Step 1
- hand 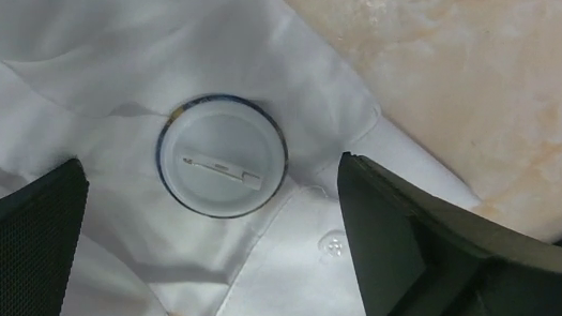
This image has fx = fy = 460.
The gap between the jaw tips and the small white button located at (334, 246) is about two inches.
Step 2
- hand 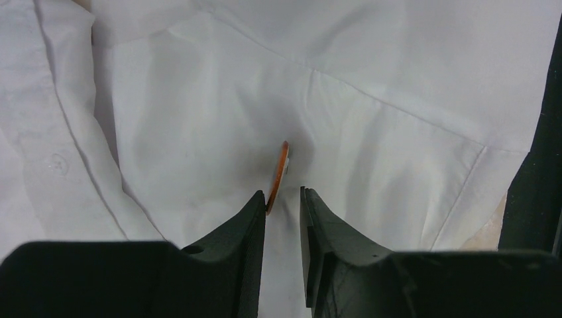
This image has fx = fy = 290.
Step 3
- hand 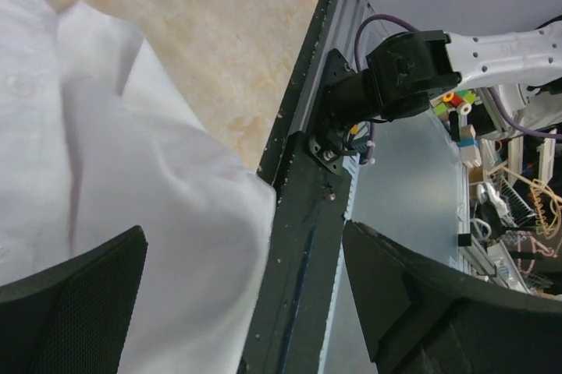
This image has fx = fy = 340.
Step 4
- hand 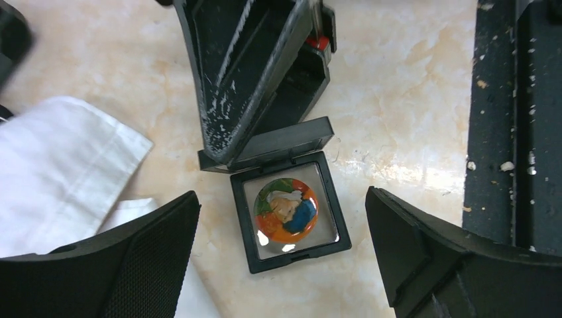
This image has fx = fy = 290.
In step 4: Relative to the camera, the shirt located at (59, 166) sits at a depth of eight inches.
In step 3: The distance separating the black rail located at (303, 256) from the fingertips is ten inches.
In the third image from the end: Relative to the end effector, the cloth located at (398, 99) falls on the right.
